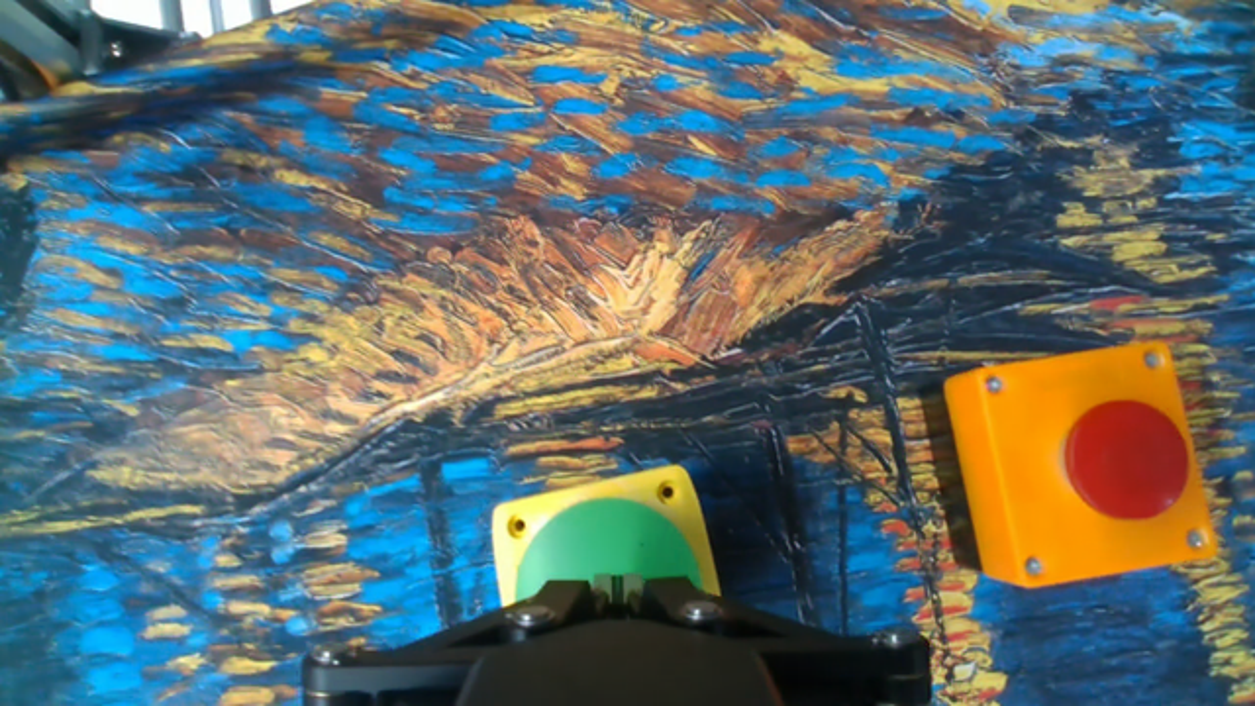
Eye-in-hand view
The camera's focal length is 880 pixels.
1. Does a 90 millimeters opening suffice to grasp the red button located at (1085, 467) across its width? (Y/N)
Y.
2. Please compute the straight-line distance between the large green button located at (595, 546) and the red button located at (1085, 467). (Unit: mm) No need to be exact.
161
